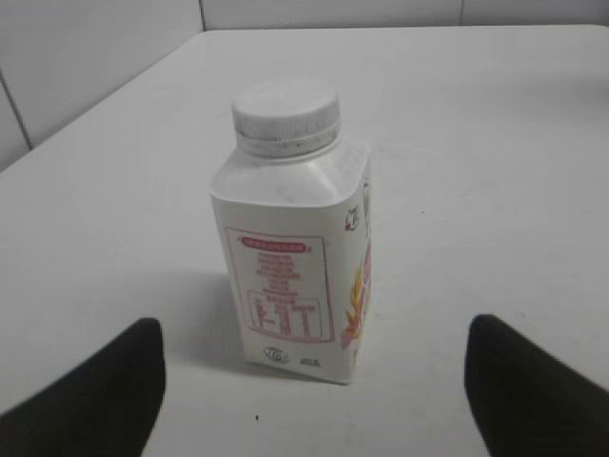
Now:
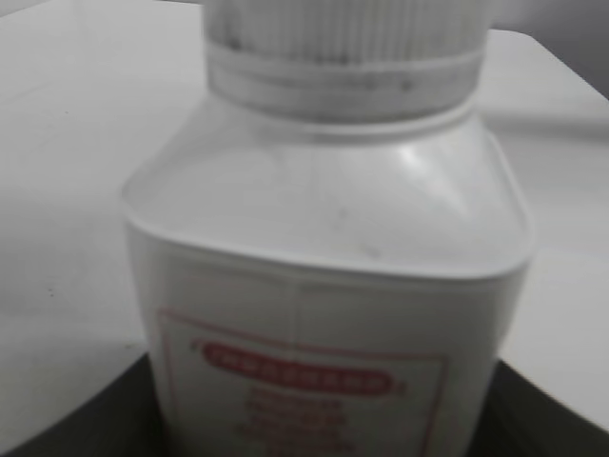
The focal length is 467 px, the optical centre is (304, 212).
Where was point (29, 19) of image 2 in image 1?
[182, 70]
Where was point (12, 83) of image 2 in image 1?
[200, 127]
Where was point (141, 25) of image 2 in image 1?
[268, 68]
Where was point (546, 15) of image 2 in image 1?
out of view
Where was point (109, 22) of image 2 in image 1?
[243, 67]
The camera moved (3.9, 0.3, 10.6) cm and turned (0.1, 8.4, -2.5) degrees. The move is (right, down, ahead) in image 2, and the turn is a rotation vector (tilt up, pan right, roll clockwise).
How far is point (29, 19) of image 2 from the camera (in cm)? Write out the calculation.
In image 1: (182, 70)
Lens distortion: small
Corrected for the turn = (182, 70) rotated by (-0.1, -8.4, 2.5) degrees = (112, 57)
Disparity in x = 112 − 29 = 83 px
Pixels from centre = 112 − 304 = -192 px
Depth = (focal length × move right − pixels from centre × move ahead) ÷ disparity = (467 × 3.9 − (-192) × 10.6) ÷ 83 = (1821.3 − (-2035.2)) ÷ 83 = 3856.5 ÷ 83 = 46.5 cm
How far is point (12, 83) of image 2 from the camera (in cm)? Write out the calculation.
In image 1: (200, 127)
Lens distortion: small
Corrected for the turn = (200, 127) rotated by (-0.1, -8.4, 2.5) degrees = (129, 118)
Disparity in x = 129 − 12 = 117 px
Pixels from centre = 129 − 304 = -175 px
Depth = (focal length × move right − pixels from centre × move ahead) ÷ disparity = (467 × 3.9 − (-175) × 10.6) ÷ 117 = (1821.3 − (-1855)) ÷ 117 = 3676.3 ÷ 117 = 31.4 cm
